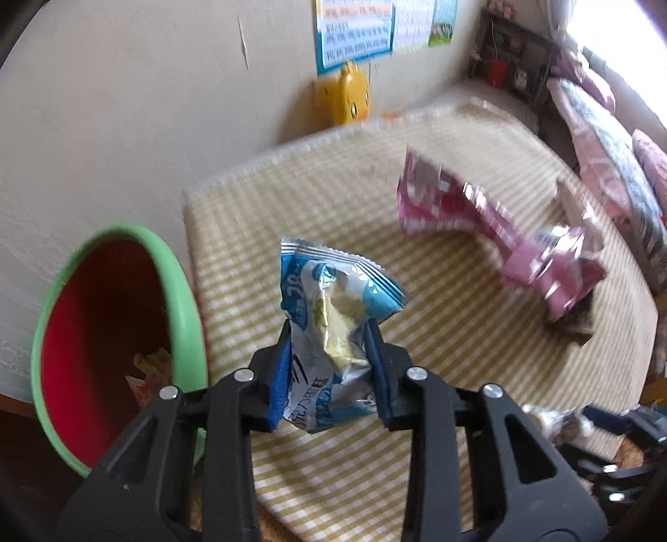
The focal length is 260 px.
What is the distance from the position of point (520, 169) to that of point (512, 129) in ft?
0.408

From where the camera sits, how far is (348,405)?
0.306 ft

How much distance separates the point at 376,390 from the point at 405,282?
0.376 ft

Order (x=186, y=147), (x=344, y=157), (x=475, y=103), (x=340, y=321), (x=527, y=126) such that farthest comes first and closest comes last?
1. (x=527, y=126)
2. (x=186, y=147)
3. (x=475, y=103)
4. (x=344, y=157)
5. (x=340, y=321)

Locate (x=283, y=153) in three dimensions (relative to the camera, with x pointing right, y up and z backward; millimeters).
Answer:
(-54, 120, -264)

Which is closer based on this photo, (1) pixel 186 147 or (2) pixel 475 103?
(2) pixel 475 103

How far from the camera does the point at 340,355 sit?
93 millimetres

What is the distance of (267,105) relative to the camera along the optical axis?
0.461 metres

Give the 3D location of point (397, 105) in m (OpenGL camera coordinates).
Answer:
(0.280, 0.670, -0.935)

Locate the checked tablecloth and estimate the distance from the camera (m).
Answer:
(450, 333), 0.168 m

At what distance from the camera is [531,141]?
0.302 meters

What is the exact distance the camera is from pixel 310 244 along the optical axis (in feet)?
0.412

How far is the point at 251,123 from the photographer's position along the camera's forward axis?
1.506 ft

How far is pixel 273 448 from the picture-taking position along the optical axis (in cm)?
13.0

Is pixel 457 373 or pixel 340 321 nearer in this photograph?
pixel 340 321

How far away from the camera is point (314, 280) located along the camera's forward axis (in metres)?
0.112

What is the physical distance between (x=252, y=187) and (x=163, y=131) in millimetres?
252

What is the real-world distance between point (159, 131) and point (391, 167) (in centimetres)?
36.4
